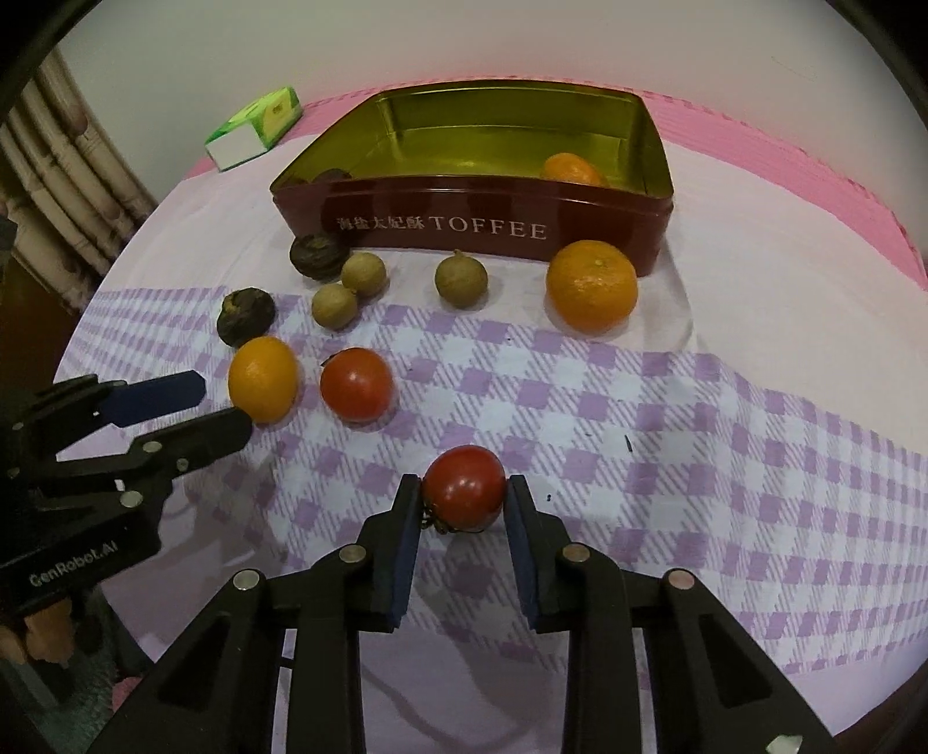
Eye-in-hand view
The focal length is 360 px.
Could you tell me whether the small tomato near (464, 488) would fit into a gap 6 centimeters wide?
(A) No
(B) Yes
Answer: B
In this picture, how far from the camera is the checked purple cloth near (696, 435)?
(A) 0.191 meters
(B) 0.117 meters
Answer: B
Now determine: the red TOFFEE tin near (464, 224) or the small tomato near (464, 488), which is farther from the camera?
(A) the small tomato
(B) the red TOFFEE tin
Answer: B
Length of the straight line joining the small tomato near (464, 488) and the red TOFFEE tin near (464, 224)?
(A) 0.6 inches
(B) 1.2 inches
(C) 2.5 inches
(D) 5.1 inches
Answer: D
